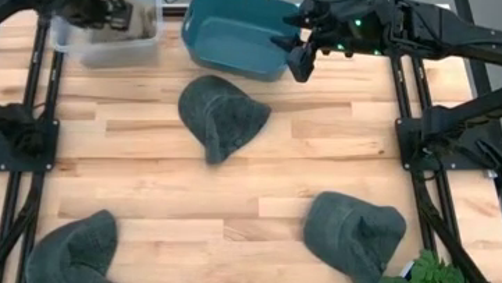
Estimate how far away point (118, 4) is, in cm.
82.4
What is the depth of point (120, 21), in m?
0.819
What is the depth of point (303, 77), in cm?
70.7
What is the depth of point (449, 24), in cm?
62.7
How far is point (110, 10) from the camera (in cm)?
82.4
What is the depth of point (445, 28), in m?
0.623
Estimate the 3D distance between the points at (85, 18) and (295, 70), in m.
0.397
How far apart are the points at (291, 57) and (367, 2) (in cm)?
14.8
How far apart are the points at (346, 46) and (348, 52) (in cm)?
1.7
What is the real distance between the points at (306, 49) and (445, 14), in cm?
20.3
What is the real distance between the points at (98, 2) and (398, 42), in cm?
54.0
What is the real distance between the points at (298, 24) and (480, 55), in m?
0.295
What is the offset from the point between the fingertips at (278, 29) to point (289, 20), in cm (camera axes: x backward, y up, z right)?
0.0, 1.8, 2.0
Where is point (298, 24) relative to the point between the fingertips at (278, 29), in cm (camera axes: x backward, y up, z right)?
0.0, 1.0, 3.5
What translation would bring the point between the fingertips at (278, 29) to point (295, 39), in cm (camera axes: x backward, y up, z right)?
7.8, -2.4, 1.7
